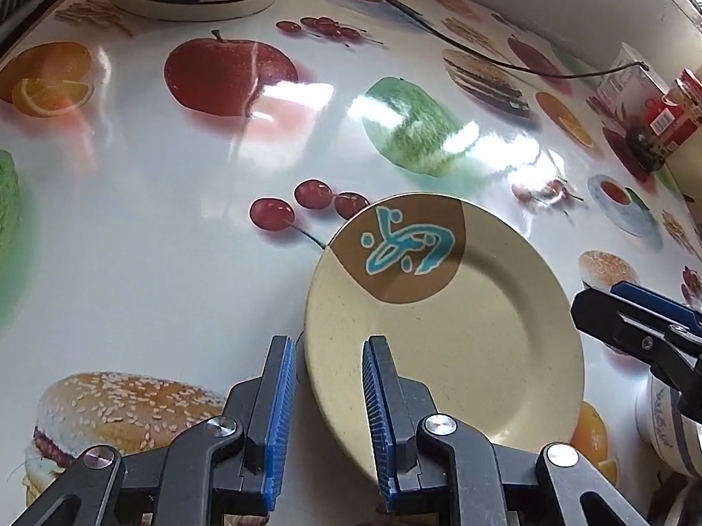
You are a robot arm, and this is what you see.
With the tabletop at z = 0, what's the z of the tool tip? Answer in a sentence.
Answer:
To bring its tips level with the tabletop, the hand must descend 28 mm.
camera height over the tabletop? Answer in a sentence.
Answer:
The camera is 153 mm above the tabletop.
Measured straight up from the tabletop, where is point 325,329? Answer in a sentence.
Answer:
Relative to the tabletop, the height of point 325,329 is 18 mm.
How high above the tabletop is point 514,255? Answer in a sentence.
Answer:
Point 514,255 is 17 mm above the tabletop.
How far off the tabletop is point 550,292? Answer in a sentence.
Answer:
Measured up from the tabletop, point 550,292 is at 18 mm.
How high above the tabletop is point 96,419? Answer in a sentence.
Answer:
Relative to the tabletop, the height of point 96,419 is 0 mm.
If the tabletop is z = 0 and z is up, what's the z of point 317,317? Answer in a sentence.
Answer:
Relative to the tabletop, the height of point 317,317 is 19 mm.
